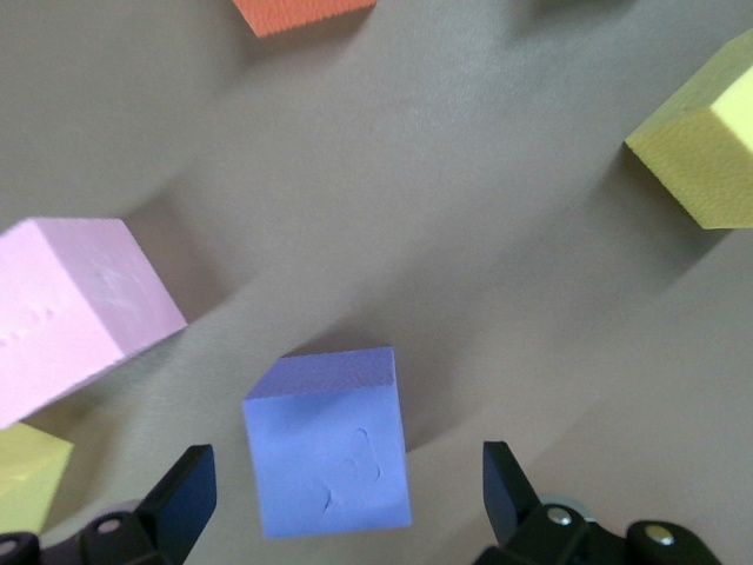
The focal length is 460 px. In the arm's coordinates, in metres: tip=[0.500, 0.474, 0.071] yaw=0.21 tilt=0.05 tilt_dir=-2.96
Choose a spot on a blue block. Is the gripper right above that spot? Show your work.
Blue block: pixel (322, 412)
Where the gripper would land: (350, 443)
Error right in the image ~ -0.011 m
Error up in the image ~ 0.012 m
Image right, in the arm's axes = (cos(yaw), sin(yaw)) = (cos(0.21), sin(0.21)) = (0.978, 0.208)
Image up, in the arm's axes = (-sin(yaw), cos(yaw)) = (-0.208, 0.978)
Move = error right * image right + error up * image up = -0.011 * (0.978, 0.208) + 0.012 * (-0.208, 0.978) = (-0.013, 0.009) m
New position = tip + move = (0.500, 0.474) + (-0.013, 0.009) = (0.487, 0.483) m
Distance to move = sqrt((-0.013)**2 + 0.009**2) = 0.016 m
Lined up (within 0.02 m)? 0.016 < 0.02, so yes
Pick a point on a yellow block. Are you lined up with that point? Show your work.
Yellow block: pixel (694, 141)
Where the gripper would land: (350, 443)
Error right in the image ~ 0.136 m
Error up in the image ~ 0.112 m
Image right, in the arm's axes = (cos(yaw), sin(yaw)) = (cos(0.21), sin(0.21)) = (0.978, 0.208)
Image up, in the arm's axes = (-sin(yaw), cos(yaw)) = (-0.208, 0.978)
Move = error right * image right + error up * image up = 0.136 * (0.978, 0.208) + 0.112 * (-0.208, 0.978) = (0.110, 0.138) m
New position = tip + move = (0.500, 0.474) + (0.110, 0.138) = (0.610, 0.612) m
Distance to move = sqrt(0.110**2 + 0.138**2) = 0.176 m
Lined up (within 0.02 m)? 0.176 >= 0.02, so no
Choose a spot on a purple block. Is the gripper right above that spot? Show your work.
Purple block: pixel (85, 303)
Where the gripper would land: (350, 443)
Error right in the image ~ -0.101 m
Error up in the image ~ 0.053 m
Image right, in the arm's axes = (cos(yaw), sin(yaw)) = (cos(0.21), sin(0.21)) = (0.978, 0.208)
Image up, in the arm's axes = (-sin(yaw), cos(yaw)) = (-0.208, 0.978)
Move = error right * image right + error up * image up = -0.101 * (0.978, 0.208) + 0.053 * (-0.208, 0.978) = (-0.110, 0.031) m
New position = tip + move = (0.500, 0.474) + (-0.110, 0.031) = (0.390, 0.505) m
Distance to move = sqrt((-0.110)**2 + 0.031**2) = 0.114 m
Lined up (within 0.02 m)? 0.114 >= 0.02, so no
